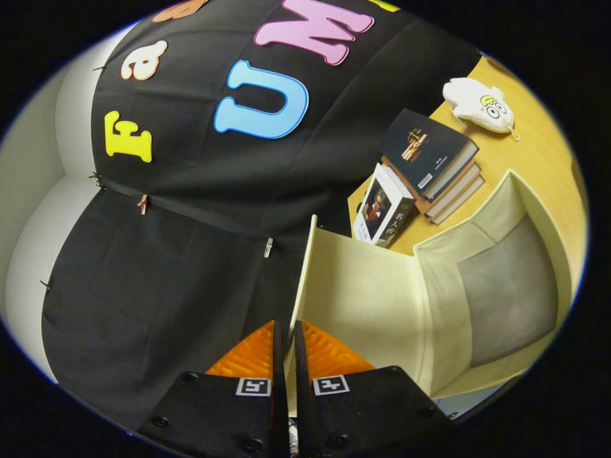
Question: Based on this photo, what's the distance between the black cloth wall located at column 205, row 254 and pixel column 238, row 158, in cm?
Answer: 49cm

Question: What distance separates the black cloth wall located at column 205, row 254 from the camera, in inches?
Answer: 33in

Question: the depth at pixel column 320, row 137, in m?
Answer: 0.68m

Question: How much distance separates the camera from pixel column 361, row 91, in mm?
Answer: 522mm

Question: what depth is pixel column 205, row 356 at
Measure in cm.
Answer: 58cm

